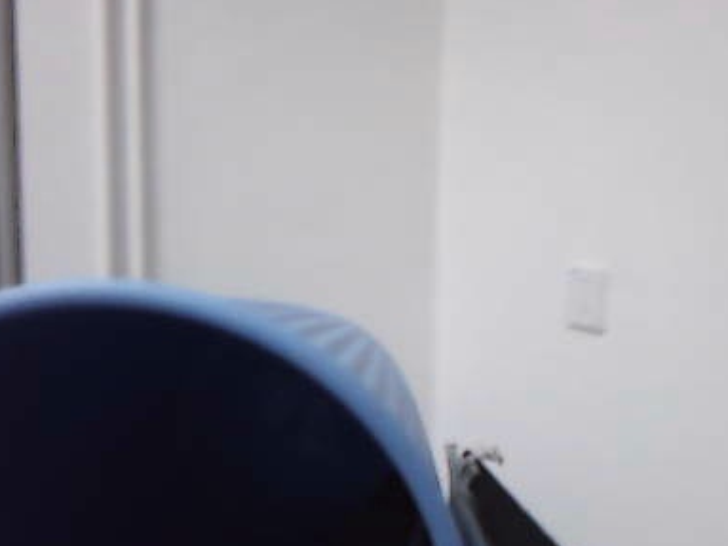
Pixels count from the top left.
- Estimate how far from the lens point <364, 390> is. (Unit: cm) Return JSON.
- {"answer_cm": 9.7}
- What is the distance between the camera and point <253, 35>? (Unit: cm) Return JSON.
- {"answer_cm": 113.3}
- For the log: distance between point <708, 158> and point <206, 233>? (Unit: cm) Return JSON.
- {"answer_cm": 62.2}
